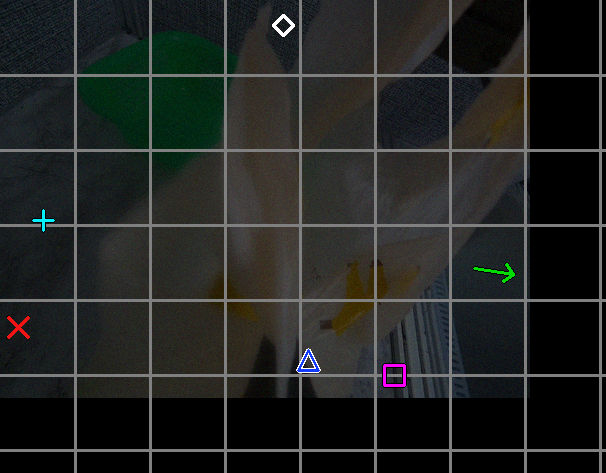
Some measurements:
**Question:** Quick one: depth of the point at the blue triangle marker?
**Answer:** About 144 mm.

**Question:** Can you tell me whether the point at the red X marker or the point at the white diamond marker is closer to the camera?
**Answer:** The nearer one is the point at the red X marker.

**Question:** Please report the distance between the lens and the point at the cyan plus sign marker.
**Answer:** I'd say 312 mm.

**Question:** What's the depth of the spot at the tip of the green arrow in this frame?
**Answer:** Approximately 508 mm.

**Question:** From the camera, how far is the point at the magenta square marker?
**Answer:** That's 332 mm.

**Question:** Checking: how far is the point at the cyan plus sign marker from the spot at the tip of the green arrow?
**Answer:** About 937 mm.

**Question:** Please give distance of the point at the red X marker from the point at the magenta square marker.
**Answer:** About 494 mm, straight-line.

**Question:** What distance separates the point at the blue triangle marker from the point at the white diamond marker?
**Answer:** 622 mm

